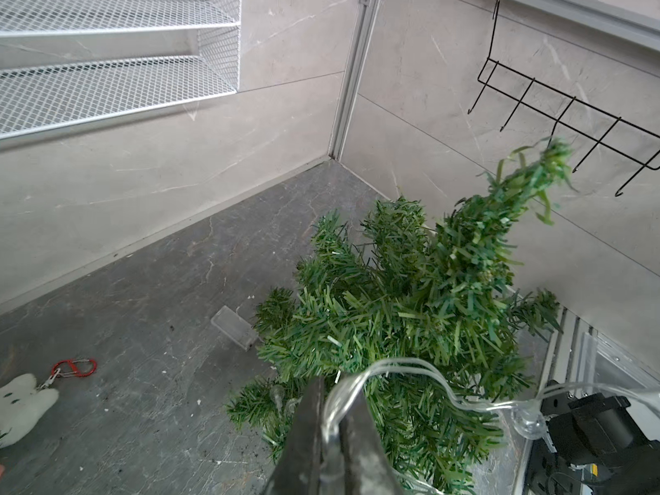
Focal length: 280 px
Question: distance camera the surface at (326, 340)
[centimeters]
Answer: Approx. 21 centimeters.

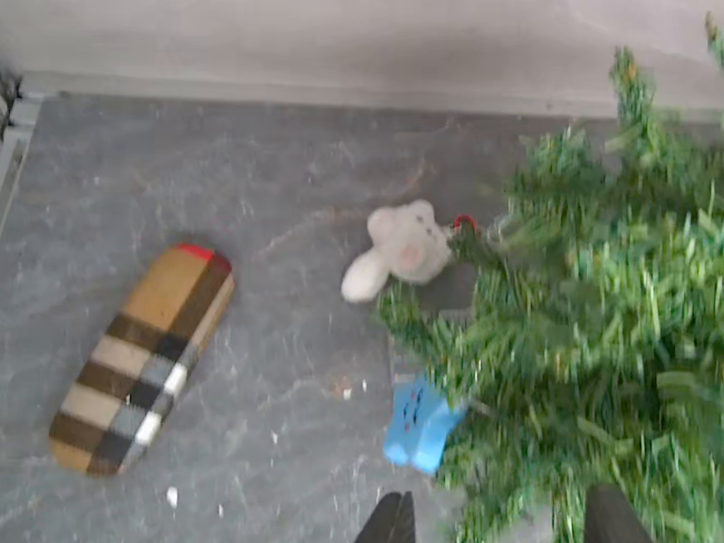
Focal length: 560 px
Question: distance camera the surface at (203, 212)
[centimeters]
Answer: Approx. 54 centimeters.

